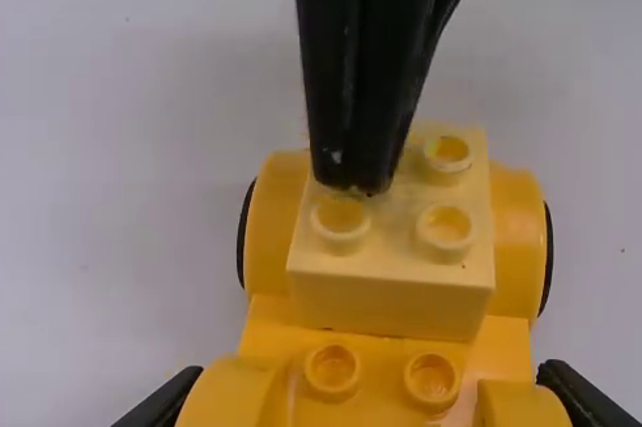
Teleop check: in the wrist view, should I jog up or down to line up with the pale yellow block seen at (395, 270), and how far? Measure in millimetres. 30 up
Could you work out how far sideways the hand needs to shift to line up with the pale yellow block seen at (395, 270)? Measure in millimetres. 3 right
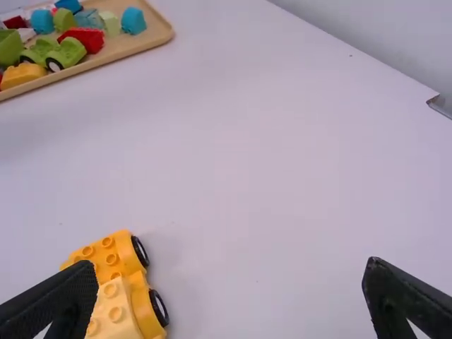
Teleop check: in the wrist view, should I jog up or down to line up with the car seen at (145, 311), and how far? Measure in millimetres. 85 down
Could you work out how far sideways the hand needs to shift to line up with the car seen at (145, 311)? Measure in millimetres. 54 left
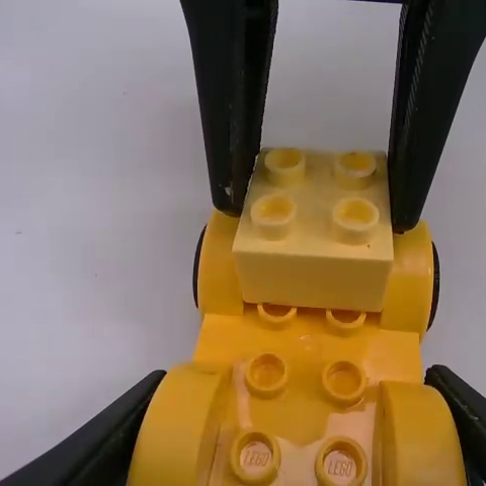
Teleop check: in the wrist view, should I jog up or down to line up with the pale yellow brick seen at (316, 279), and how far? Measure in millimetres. 28 up
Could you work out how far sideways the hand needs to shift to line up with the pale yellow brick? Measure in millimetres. 3 right
